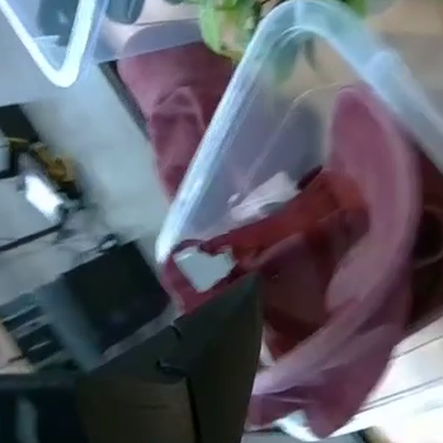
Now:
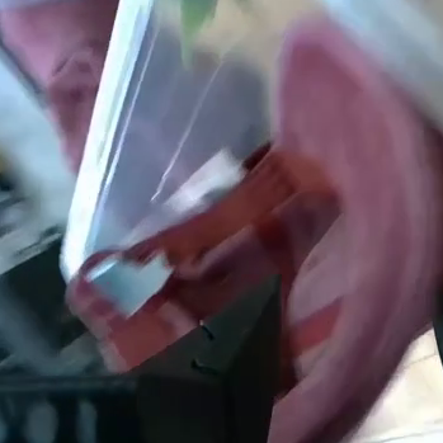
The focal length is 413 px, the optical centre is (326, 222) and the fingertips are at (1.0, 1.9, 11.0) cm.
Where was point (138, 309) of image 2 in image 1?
[209, 288]
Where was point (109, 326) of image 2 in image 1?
[184, 300]
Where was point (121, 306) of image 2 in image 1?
[196, 284]
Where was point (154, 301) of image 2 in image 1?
[220, 284]
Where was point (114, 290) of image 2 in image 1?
[192, 271]
